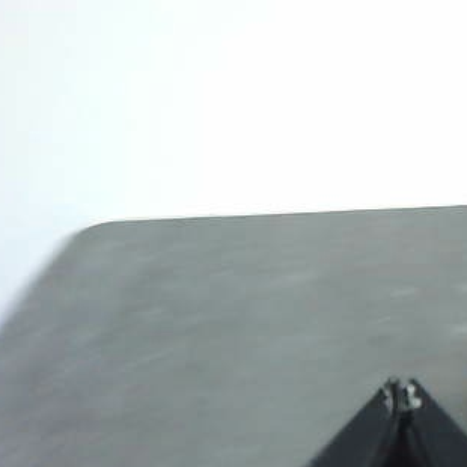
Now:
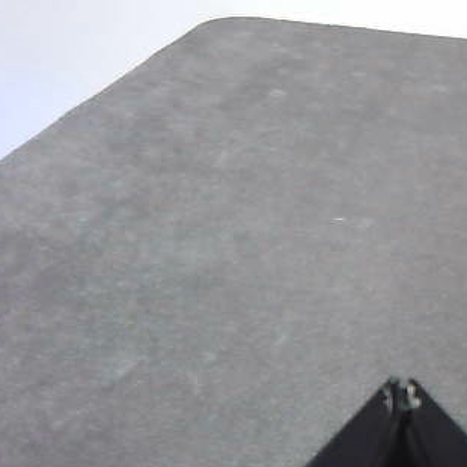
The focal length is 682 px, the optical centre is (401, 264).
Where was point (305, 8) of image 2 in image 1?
[163, 208]
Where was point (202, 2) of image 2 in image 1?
[62, 217]
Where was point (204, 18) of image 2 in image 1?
[66, 230]
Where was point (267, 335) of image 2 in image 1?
out of view
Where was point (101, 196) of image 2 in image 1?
out of view
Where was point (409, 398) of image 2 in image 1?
on the gripper
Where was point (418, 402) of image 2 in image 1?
on the gripper
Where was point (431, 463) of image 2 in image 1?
on the gripper
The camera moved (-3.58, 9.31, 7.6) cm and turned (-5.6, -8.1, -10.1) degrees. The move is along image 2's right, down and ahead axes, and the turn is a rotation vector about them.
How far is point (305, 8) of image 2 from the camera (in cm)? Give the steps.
In image 1: (163, 208)
Lens distortion: small
With the camera's turn undone = (163, 208) rotated by (5.6, 8.1, 10.1) degrees = (282, 112)
Shift in y = 112 - 8 = 104 px
Pixels from centre = 112 - 264 = -152 px
Depth = (focal length × move down - pixels from centre × move ahead) / shift = (682 × 9.31 - (-152) × 7.6) / 104 = (6349.42 - (-1155.2)) / 104 = 7504.62 / 104 = 72.2 cm
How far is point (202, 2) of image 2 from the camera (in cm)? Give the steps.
In image 1: (62, 217)
Lens distortion: small
With the camera's turn undone = (62, 217) rotated by (5.6, 8.1, 10.1) degrees = (189, 106)
Shift in y = 106 - 2 = 104 px
Pixels from centre = 106 - 264 = -158 px
Depth = (focal length × move down - pixels from centre × move ahead) / shift = (682 × 9.31 - (-158) × 7.6) / 104 = (6349.42 - (-1200.8)) / 104 = 7550.22 / 104 = 72.6 cm
